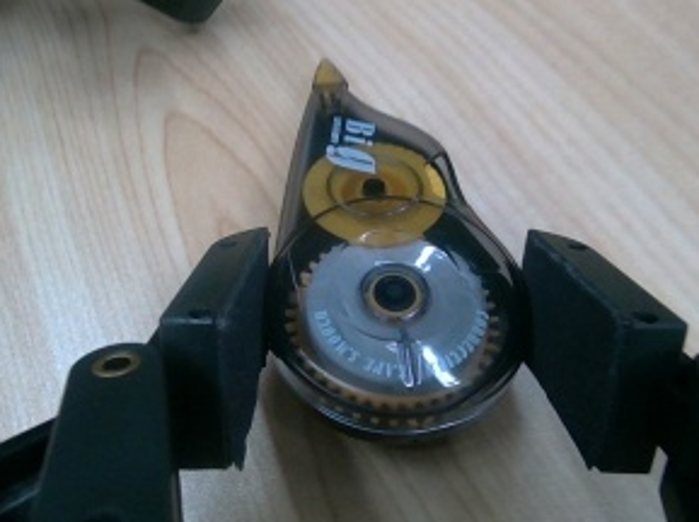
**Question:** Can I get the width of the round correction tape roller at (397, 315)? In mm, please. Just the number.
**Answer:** 43

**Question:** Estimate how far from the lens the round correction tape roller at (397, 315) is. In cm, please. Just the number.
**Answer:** 8.5

